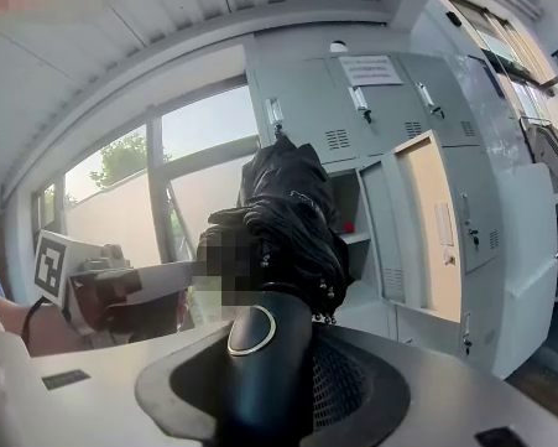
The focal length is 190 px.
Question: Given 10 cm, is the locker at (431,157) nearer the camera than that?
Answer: Nope

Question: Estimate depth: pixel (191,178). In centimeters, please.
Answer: Pixel (191,178) lies at roughly 144.7 cm from the camera.

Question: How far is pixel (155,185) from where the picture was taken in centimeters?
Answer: The depth of pixel (155,185) is 136.7 cm.

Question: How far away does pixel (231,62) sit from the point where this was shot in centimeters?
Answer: The depth at pixel (231,62) is 123.2 cm.

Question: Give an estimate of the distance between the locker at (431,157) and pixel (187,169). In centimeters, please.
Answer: Straight-line distance, the locker at (431,157) to pixel (187,169): 156.7 cm.

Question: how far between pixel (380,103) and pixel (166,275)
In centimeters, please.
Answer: Pixel (380,103) and pixel (166,275) are 78.2 cm apart.

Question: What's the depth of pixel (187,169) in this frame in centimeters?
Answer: Looking through the camera, pixel (187,169) is about 141.9 cm away.

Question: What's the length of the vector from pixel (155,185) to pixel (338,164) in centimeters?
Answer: Between pixel (155,185) and pixel (338,164), the distance is 145.6 cm.

